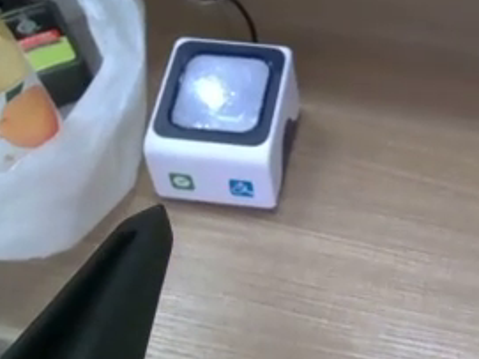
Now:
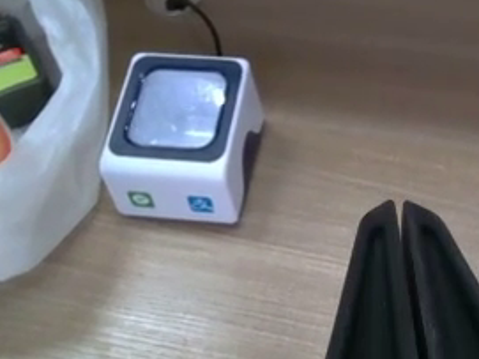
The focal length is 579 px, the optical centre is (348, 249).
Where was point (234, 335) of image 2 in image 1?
[273, 316]
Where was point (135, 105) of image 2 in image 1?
[178, 88]
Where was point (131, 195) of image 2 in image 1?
[172, 177]
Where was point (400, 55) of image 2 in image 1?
[431, 51]
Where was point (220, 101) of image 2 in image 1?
[262, 87]
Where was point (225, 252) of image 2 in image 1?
[263, 236]
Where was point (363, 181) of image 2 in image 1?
[397, 171]
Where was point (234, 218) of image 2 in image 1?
[273, 203]
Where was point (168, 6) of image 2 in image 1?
out of view
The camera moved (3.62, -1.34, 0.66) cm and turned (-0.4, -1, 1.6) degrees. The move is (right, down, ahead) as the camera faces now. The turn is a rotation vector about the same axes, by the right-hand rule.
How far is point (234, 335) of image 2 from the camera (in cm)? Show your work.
Match in image 1: (273, 316)
Lens distortion: small
Without the rotation = (273, 316) rotated by (0.4, 1, -1.6) degrees = (285, 314)
Parallax in x = 285 - 234 = 51 px
Pixels from centre = 285 - 348 = -63 px
Depth = (focal length × move right - pixels from centre × move ahead) / parallax = (579 × 3.62 - (-63) × 0.66) / 51 = (2095.98 - (-41.58)) / 51 = 2137.56 / 51 = 41.9 cm
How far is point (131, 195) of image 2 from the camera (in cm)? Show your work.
Match in image 1: (172, 177)
Lens distortion: small
Without the rotation = (172, 177) rotated by (0.4, 1, -1.6) degrees = (181, 178)
Parallax in x = 181 - 131 = 50 px
Pixels from centre = 181 - 348 = -167 px
Depth = (focal length × move right - pixels from centre × move ahead) / parallax = (579 × 3.62 - (-167) × 0.66) / 50 = (2095.98 - (-110.22)) / 50 = 2206.2 / 50 = 44.1 cm
